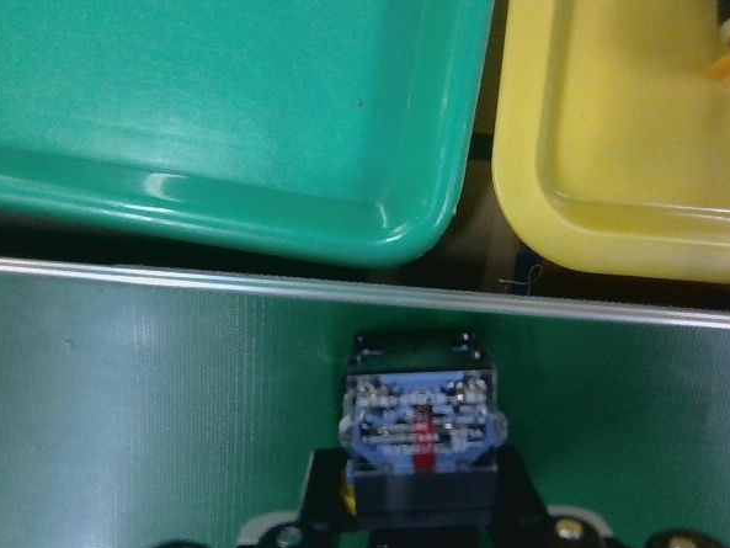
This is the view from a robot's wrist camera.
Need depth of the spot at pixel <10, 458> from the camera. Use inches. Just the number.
6.7
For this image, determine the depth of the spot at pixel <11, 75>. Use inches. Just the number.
8.7
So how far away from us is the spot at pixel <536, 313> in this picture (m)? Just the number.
0.163
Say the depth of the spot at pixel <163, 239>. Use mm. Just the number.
207
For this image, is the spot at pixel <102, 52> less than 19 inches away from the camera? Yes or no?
Yes.
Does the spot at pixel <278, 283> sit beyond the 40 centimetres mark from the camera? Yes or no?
No.
